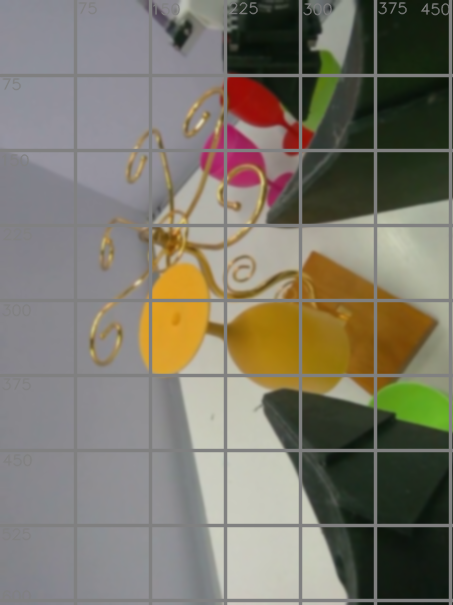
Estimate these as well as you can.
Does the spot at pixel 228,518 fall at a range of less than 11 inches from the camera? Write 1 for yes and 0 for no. 0
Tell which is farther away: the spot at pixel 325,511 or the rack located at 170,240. rack located at 170,240
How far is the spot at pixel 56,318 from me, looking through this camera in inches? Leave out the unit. 27.2
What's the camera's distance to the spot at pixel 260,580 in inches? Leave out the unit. 21.0
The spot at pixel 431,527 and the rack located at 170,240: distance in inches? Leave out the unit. 11.0
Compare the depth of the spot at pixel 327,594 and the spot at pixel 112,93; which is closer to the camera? spot at pixel 327,594
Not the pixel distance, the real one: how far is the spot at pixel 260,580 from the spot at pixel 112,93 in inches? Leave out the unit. 37.2
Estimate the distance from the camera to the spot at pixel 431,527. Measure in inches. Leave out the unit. 2.6
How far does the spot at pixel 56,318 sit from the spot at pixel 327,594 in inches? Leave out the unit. 23.9
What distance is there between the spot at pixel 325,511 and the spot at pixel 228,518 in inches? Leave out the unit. 23.7
